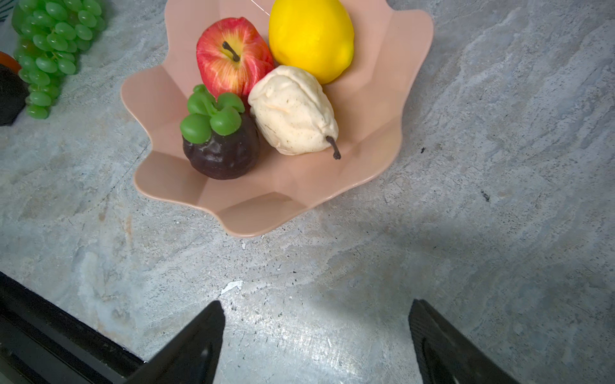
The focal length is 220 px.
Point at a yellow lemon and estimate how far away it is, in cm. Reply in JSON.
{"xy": [310, 26], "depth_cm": 16.3}
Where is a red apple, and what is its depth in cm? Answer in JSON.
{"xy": [233, 55], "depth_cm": 17.0}
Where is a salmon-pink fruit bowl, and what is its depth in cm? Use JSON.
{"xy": [253, 203], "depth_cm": 16.6}
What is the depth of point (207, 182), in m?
0.18
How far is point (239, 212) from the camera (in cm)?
15.4
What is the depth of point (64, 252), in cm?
24.7
